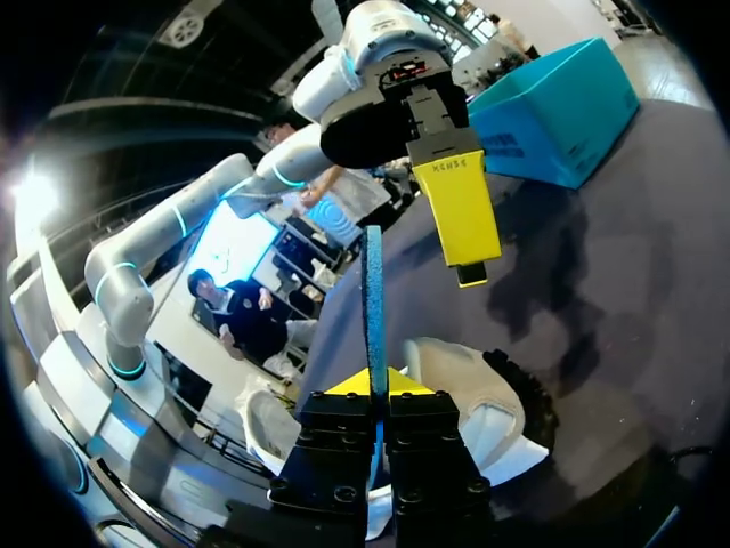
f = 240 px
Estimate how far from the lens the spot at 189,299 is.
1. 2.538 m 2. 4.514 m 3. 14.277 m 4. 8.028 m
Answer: 1
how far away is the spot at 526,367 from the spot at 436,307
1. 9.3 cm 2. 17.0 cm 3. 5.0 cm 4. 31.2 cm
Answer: 2
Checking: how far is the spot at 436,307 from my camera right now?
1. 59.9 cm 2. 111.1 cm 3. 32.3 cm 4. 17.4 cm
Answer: 3
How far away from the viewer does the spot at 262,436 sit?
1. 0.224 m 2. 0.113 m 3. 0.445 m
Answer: 2
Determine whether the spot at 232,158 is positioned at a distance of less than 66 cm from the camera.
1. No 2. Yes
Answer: 2
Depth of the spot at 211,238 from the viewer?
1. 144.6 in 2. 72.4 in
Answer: 2
